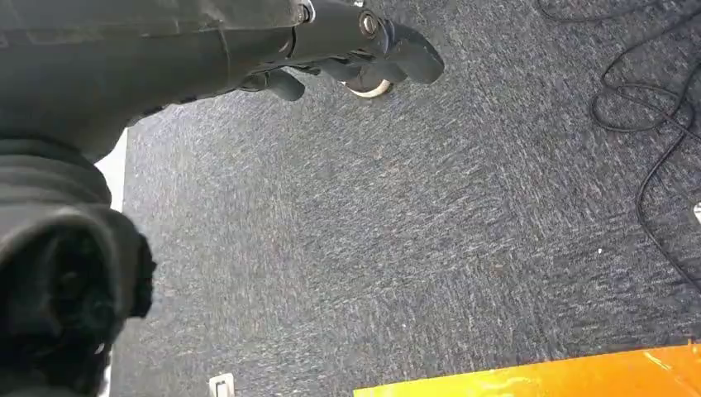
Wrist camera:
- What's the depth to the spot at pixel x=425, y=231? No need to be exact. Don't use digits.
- Sixty-two centimetres
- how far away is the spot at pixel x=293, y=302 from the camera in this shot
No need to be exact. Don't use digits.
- Eighty-one centimetres
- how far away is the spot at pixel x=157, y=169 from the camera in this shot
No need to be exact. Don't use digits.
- One hundred forty-four centimetres
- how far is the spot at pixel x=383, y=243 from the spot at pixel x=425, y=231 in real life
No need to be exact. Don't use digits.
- Nine centimetres
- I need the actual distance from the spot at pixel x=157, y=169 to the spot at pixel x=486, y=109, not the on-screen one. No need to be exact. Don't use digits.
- One hundred thirty-four centimetres
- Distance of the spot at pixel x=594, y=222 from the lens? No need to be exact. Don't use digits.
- Forty-six centimetres
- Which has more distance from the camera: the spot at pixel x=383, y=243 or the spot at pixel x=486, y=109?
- The spot at pixel x=383, y=243
